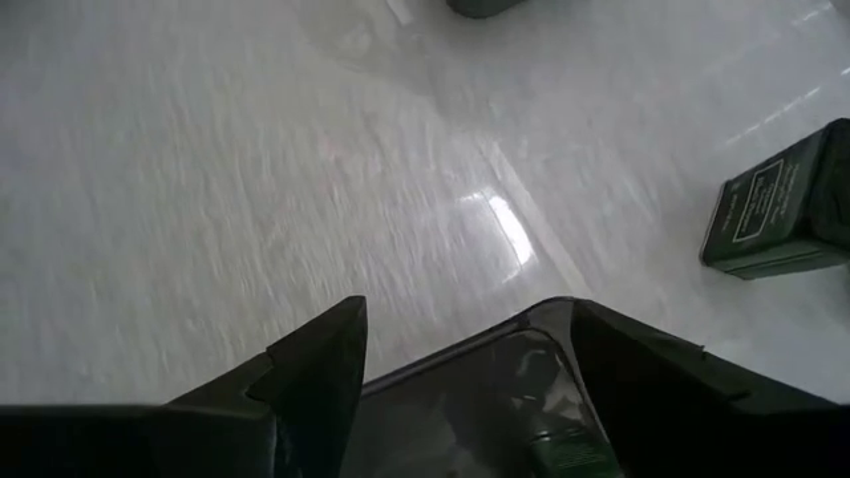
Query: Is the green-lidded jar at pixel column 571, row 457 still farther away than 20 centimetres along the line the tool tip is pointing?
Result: no
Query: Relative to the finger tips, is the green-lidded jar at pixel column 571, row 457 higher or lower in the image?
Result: lower
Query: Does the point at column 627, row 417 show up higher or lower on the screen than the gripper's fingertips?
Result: lower
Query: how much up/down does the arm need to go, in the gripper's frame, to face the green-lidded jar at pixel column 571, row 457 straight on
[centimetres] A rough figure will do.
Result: down: 14 centimetres
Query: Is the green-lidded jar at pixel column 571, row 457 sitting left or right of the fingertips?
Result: right
